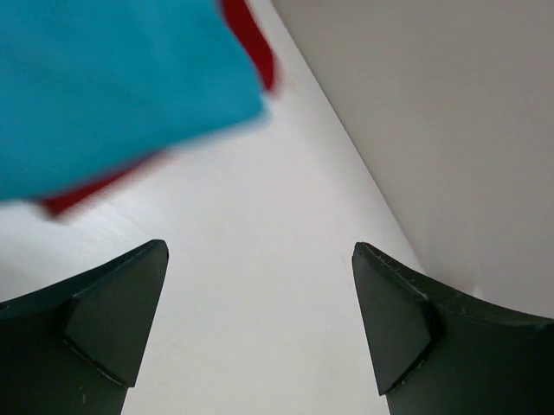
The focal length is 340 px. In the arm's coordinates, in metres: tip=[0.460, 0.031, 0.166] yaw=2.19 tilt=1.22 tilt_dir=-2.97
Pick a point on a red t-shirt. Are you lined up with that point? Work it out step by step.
Red t-shirt: pixel (252, 42)
Spot straight below the gripper: (104, 249)
Gap right in the image ~ 0.131 m
Gap up in the image ~ 0.220 m
Image right, in the arm's axes = (cos(yaw), sin(yaw)) = (cos(2.19), sin(2.19)) = (-0.580, 0.814)
Image up, in the arm's axes = (-sin(yaw), cos(yaw)) = (-0.814, -0.580)
Move = gap right * image right + gap up * image up = 0.131 * (-0.580, 0.814) + 0.220 * (-0.814, -0.580) = (-0.255, -0.021) m
Target = tip + move = (0.460, 0.031) + (-0.255, -0.021) = (0.205, 0.010) m
Length of the move = sqrt((-0.255)**2 + (-0.021)**2) = 0.256 m
Lined up (within 0.02 m)? 0.256 >= 0.02, so no
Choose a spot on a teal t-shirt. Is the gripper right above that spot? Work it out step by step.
Teal t-shirt: pixel (112, 78)
Spot straight below the gripper: (104, 249)
Gap right in the image ~ -0.007 m (measured parallel to the ground, though from here the point appears right of the landing spot)
Gap up in the image ~ 0.126 m
Image right, in the arm's axes = (cos(yaw), sin(yaw)) = (cos(2.19), sin(2.19)) = (-0.580, 0.814)
Image up, in the arm's axes = (-sin(yaw), cos(yaw)) = (-0.814, -0.580)
Move = gap right * image right + gap up * image up = -0.007 * (-0.580, 0.814) + 0.126 * (-0.814, -0.580) = (-0.099, -0.079) m
Target = tip + move = (0.460, 0.031) + (-0.099, -0.079) = (0.361, -0.048) m
Length of the move = sqrt((-0.099)**2 + (-0.079)**2) = 0.127 m
Lined up (within 0.02 m)? 0.127 >= 0.02, so no
